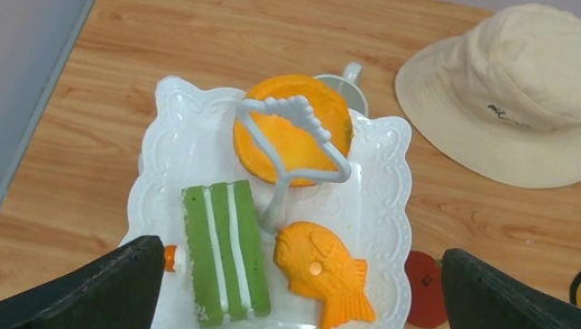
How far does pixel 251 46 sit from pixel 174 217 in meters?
0.429

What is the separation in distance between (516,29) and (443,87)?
0.103 metres

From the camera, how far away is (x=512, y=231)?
1.801 ft

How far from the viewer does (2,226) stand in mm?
500

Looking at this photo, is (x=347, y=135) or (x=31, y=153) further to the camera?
(x=31, y=153)

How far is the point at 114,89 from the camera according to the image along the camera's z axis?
0.588 m

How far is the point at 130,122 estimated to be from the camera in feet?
1.868

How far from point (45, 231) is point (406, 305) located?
406 mm

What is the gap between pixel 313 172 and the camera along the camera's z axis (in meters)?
0.186

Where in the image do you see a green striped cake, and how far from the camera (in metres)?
(227, 250), 0.220 metres

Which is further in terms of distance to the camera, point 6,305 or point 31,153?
point 31,153

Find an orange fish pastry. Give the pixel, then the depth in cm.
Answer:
[324,274], 23.4 cm

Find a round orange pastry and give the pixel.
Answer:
(291,127)

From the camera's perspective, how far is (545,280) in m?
0.526

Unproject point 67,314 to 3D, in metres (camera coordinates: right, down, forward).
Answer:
(-0.042, 0.028, 0.089)

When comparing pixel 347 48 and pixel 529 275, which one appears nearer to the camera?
pixel 529 275

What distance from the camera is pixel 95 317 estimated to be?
102 mm

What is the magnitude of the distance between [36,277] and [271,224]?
34.8 cm

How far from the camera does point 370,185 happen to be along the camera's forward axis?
271 millimetres

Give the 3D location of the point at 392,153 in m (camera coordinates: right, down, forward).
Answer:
(0.058, -0.006, 0.277)
